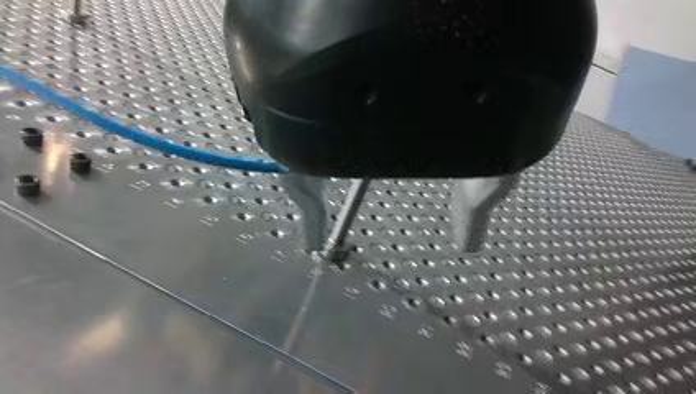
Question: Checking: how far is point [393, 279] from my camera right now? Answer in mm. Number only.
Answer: 266

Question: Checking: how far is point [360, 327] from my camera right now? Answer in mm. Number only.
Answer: 228

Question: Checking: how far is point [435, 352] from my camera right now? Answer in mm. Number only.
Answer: 233

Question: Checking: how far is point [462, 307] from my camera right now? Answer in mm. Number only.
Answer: 266

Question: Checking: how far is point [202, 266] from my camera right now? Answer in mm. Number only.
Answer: 224

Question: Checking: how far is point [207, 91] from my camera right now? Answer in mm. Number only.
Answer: 378

